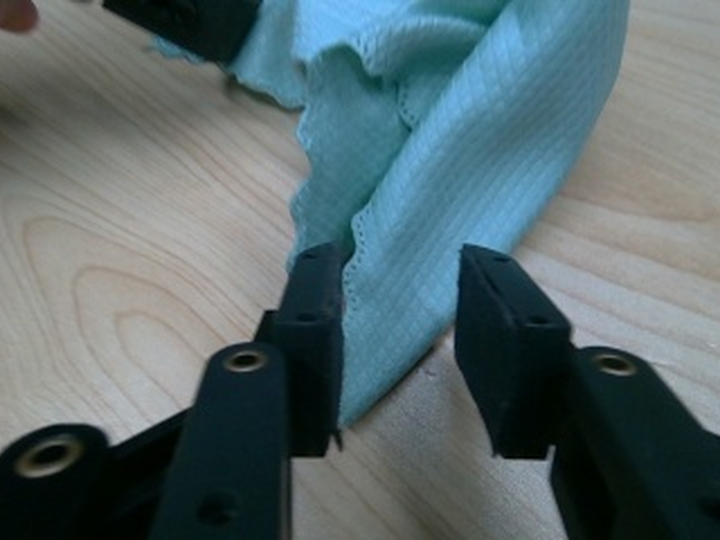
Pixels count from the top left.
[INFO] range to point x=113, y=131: 16.9 centimeters.
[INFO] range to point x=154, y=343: 12.4 centimeters.
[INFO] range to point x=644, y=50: 17.2 centimeters.
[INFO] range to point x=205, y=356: 12.1 centimeters.
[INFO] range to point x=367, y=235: 11.8 centimeters.
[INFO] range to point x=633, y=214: 13.4 centimeters.
